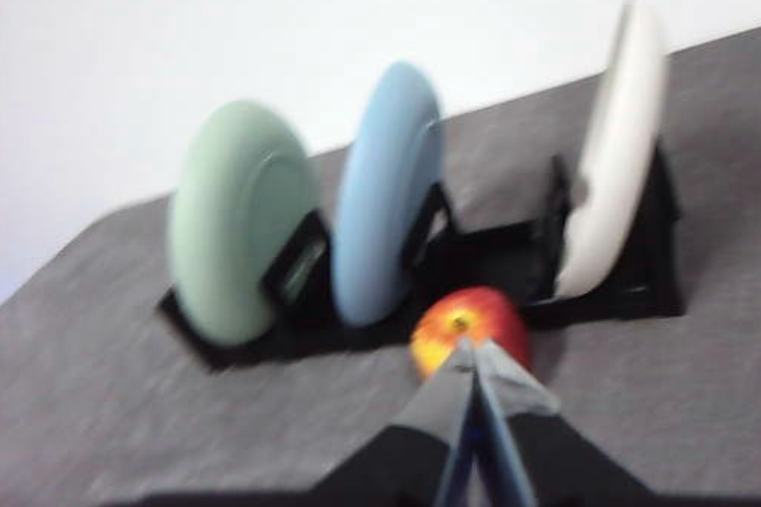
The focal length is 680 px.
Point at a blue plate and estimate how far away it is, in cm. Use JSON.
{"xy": [387, 211], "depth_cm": 41.8}
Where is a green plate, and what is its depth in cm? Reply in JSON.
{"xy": [241, 218], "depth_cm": 47.7}
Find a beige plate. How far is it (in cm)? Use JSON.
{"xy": [615, 166], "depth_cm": 34.9}
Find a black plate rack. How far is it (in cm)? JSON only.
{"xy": [645, 280], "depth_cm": 43.5}
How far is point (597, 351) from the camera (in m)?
0.43
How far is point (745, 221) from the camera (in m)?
0.48
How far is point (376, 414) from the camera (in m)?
0.46
